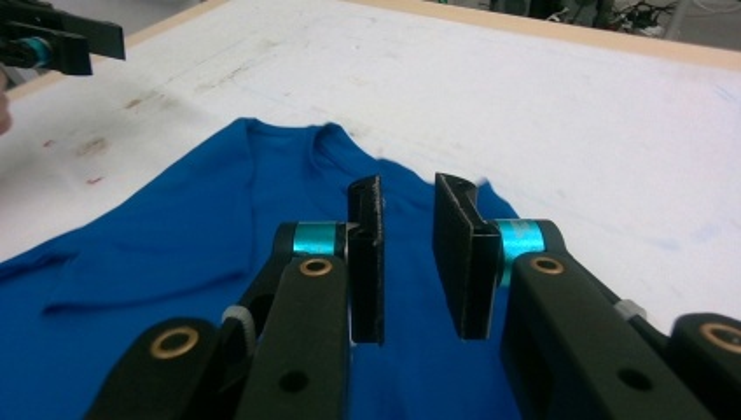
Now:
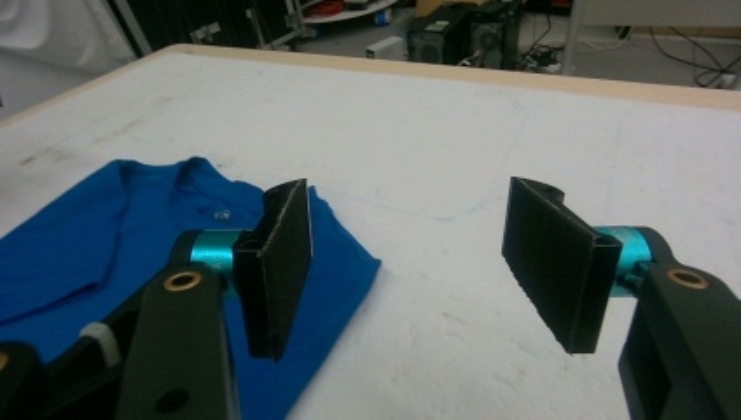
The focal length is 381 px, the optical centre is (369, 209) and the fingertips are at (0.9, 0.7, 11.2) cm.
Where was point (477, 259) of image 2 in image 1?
[717, 302]
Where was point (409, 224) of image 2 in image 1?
[614, 244]
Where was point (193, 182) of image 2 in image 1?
[326, 153]
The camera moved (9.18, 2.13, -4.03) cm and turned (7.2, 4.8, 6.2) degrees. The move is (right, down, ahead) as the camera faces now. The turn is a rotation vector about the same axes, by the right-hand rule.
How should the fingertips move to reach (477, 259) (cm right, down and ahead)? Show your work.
In image 1: (717, 302)
Lens distortion: small
With the camera's turn undone = (717, 302) rotated by (-7.2, -4.8, -6.2) degrees = (682, 310)
Parallax in x = 682 - 477 = 205 px
Pixels from centre = 682 - 369 = 313 px
Depth = (focal length * move right - pixels from centre * move ahead) / parallax = (381 * 9.18 - 313 * (-4.03)) / 205 = (3497.58 - (-1261.39)) / 205 = 4758.97 / 205 = 23.2 cm
Right of the camera = (x - centre x) * depth / focal length = (477 - 369) * 23.2 / 381 = 6.6 cm
Down from the camera = (y - centre y) * depth / focal length = (259 - 209) * 23.2 / 381 = 3.0 cm
Offset = (right, down, depth) - fingertips = (6.6, 3.0, 23.2) - (0.9, 0.7, 11.2) = (5.7, 2.3, 12.0) cm
Is that point where the fingertips would close? no
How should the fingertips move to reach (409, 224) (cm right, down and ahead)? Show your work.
In image 1: (614, 244)
Lens distortion: small
With the camera's turn undone = (614, 244) rotated by (-7.2, -4.8, -6.2) degrees = (579, 266)
Parallax in x = 579 - 409 = 170 px
Pixels from centre = 579 - 369 = 210 px
Depth = (focal length * move right - pixels from centre * move ahead) / parallax = (381 * 9.18 - 210 * (-4.03)) / 170 = (3497.58 - (-846.3)) / 170 = 4343.88 / 170 = 25.6 cm
Right of the camera = (x - centre x) * depth / focal length = (409 - 369) * 25.6 / 381 = 2.7 cm
Down from the camera = (y - centre y) * depth / focal length = (224 - 209) * 25.6 / 381 = 1.0 cm
Offset = (right, down, depth) - fingertips = (2.7, 1.0, 25.6) - (0.9, 0.7, 11.2) = (1.8, 0.3, 14.4) cm
Is that point where the fingertips would close? no
